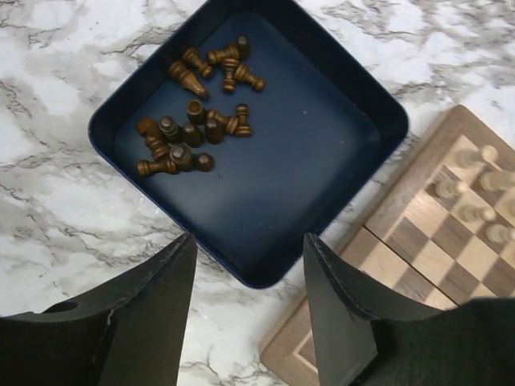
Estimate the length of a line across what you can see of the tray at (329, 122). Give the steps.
Actual size ≈ 19.5 cm
Edge pixels: (169, 215), (330, 37)
Apparent size = √((330 - 169)² + (215 - 37)²) = 240 px
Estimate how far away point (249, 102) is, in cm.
31.5
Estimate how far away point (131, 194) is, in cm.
30.5
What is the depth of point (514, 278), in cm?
30.9
